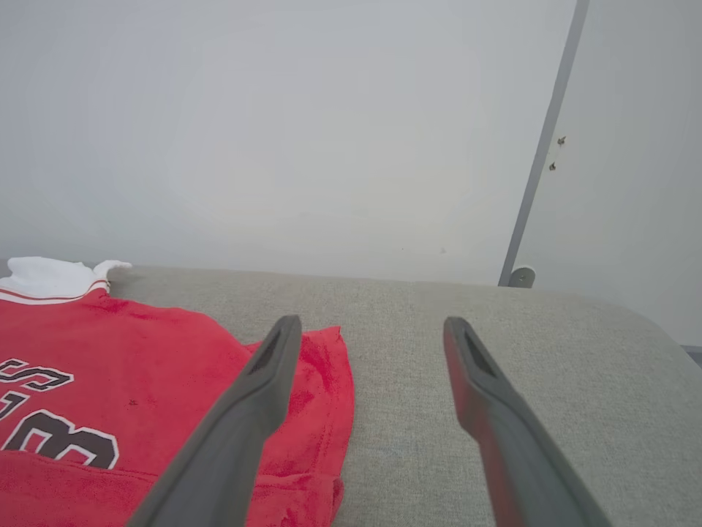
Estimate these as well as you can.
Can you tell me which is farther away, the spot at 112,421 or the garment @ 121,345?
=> the garment @ 121,345
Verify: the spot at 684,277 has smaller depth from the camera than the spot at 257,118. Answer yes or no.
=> no
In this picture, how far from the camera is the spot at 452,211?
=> 532 mm
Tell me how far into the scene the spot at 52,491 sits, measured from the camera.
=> 201 mm
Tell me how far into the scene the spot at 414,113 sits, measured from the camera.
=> 463 mm
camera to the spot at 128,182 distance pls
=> 560 mm
